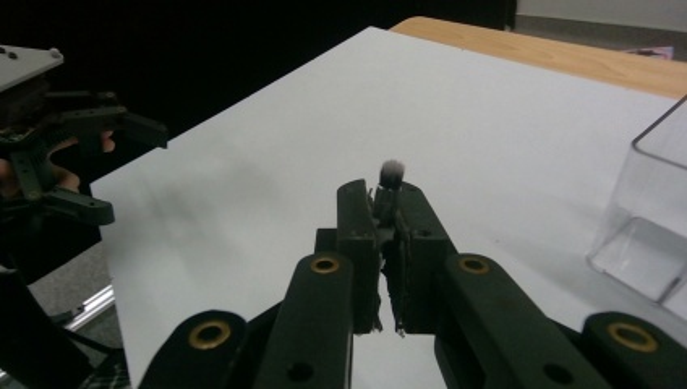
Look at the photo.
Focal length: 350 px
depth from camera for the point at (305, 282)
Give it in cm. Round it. 7
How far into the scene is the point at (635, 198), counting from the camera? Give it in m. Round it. 0.18
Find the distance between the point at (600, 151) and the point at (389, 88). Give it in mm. 243
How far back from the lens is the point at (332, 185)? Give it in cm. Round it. 35
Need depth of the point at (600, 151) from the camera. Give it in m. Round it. 0.30
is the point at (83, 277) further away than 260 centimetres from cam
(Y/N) N
